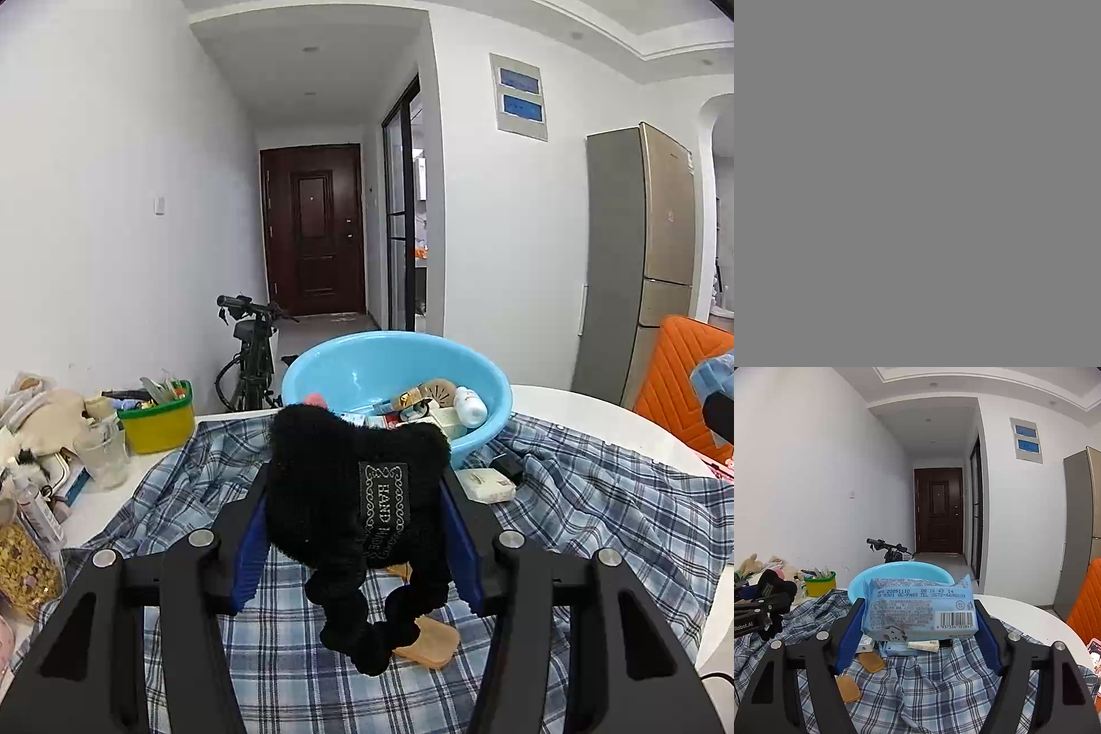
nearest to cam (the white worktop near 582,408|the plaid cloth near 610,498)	the plaid cloth
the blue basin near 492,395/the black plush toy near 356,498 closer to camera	the black plush toy
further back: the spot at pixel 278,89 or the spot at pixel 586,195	the spot at pixel 278,89
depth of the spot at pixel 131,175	85.6 cm
